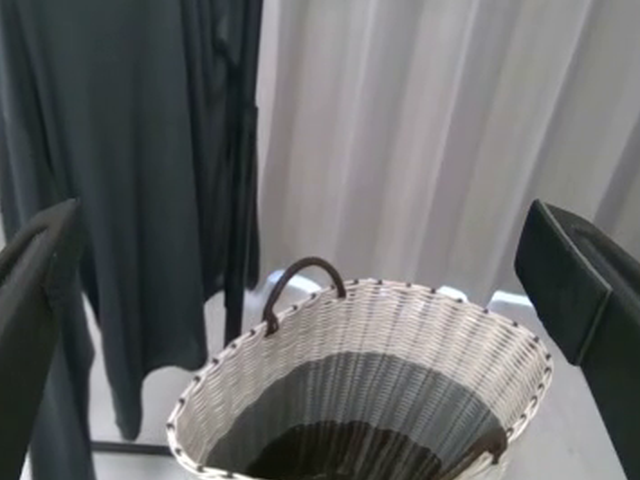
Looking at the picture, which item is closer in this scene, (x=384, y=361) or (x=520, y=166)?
(x=384, y=361)

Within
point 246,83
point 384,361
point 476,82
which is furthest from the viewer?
point 476,82

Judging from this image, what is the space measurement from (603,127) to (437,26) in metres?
0.465

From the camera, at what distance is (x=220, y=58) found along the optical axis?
64.0 cm

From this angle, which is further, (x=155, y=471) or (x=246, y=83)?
(x=155, y=471)

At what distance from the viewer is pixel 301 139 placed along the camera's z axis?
4.473 ft

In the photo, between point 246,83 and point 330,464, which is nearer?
point 246,83

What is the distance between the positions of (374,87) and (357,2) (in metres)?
0.183

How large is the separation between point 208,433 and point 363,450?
38.6cm

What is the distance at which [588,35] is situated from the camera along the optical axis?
126.9cm

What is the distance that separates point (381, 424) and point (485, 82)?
2.506ft

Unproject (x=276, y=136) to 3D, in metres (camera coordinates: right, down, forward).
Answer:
(-0.103, -0.240, 1.337)

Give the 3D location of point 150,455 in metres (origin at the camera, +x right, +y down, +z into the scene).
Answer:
(-0.322, 0.408, 1.070)

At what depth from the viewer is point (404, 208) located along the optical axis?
147.0 cm

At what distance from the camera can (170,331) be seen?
75.2cm

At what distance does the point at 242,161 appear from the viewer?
695 millimetres

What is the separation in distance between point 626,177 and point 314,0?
0.861m

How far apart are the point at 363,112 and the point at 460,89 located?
0.215 meters

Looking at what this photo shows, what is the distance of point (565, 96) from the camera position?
1.339 metres

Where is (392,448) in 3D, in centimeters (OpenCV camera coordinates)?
(12.2, 36.3, 103.2)

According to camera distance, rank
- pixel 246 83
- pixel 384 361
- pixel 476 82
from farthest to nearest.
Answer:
1. pixel 476 82
2. pixel 384 361
3. pixel 246 83

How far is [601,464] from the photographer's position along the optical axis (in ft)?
4.092

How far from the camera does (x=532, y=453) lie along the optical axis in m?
1.235
